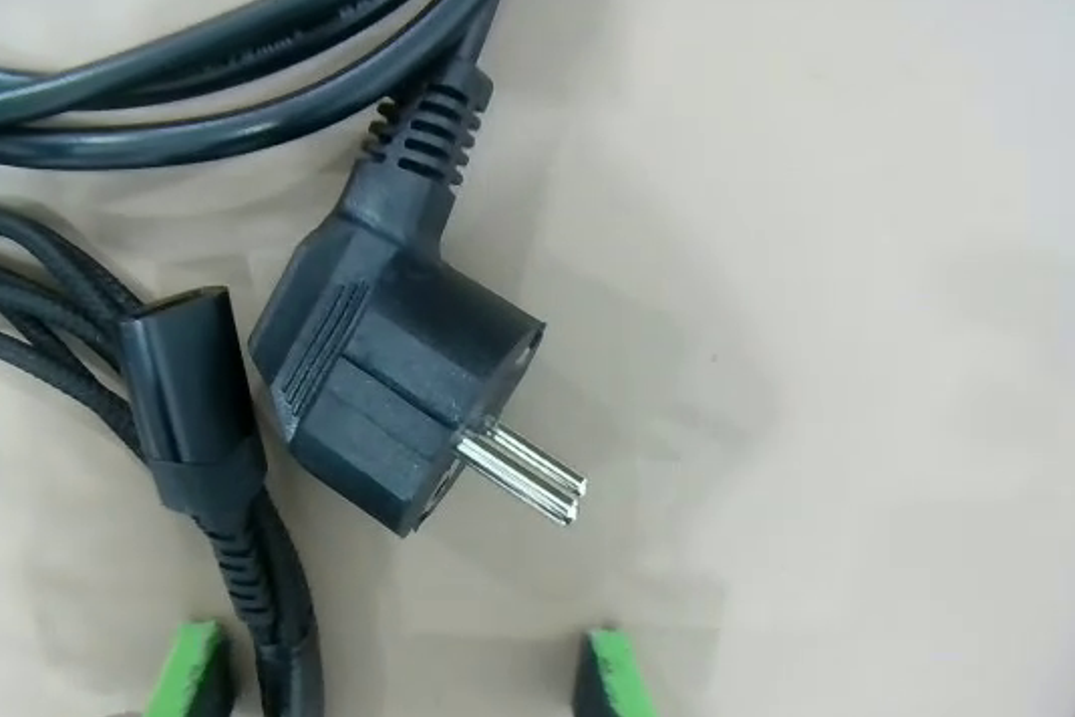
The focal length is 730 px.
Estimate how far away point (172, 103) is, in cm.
10.1
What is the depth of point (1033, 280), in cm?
12.5
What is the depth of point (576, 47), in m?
0.10
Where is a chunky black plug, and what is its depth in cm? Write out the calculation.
Position in the image: (391, 359)
Endpoints: (250, 349), (491, 292)
Apparent size = √((491 - 250)² + (349 - 292)²) = 248 px
True size ≈ 3.5 cm
Distance = focal length × true size / apparent size = 730 × 3.5 / 248 = 10.3 cm
